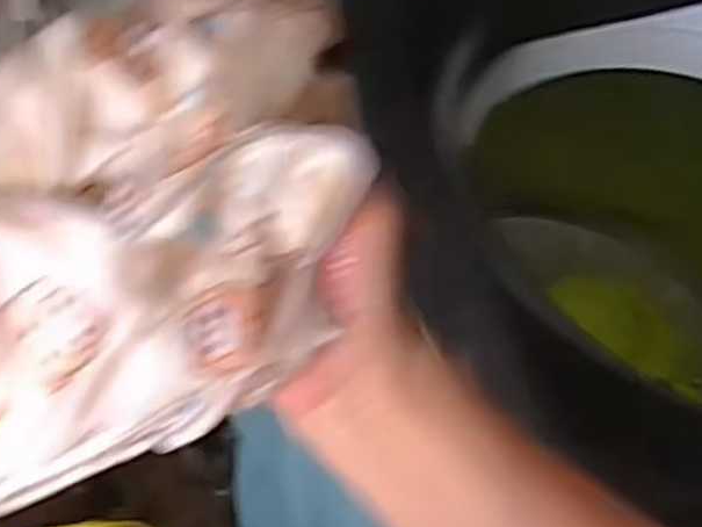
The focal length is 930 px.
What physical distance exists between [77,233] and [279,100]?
65 millimetres

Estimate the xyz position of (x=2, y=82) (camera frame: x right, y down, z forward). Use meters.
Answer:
(-0.094, -0.049, 0.246)

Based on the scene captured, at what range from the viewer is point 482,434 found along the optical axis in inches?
12.77

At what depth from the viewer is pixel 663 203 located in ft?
3.779

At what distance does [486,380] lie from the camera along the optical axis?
1.983 ft

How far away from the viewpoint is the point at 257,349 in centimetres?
27.3

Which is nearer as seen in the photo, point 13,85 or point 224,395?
point 13,85

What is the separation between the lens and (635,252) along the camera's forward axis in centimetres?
119.2

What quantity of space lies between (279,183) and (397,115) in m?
0.402

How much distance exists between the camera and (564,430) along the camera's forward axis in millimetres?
589

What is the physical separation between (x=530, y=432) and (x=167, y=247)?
15.81 inches

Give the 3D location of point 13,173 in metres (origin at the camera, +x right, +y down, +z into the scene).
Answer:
(-0.092, -0.025, 0.246)

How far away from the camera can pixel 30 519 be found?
114.3cm

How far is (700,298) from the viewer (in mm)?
1148

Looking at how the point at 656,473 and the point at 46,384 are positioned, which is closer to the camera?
the point at 46,384

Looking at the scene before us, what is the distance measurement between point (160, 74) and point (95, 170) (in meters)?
0.031

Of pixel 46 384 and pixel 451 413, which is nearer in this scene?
pixel 46 384

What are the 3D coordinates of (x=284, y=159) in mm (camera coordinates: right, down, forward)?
(-18, -27, 247)

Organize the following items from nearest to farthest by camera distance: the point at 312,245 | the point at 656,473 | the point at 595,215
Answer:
the point at 312,245 < the point at 656,473 < the point at 595,215

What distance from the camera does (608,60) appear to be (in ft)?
3.050

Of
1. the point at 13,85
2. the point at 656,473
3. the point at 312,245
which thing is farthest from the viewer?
the point at 656,473

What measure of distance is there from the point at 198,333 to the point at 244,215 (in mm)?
38
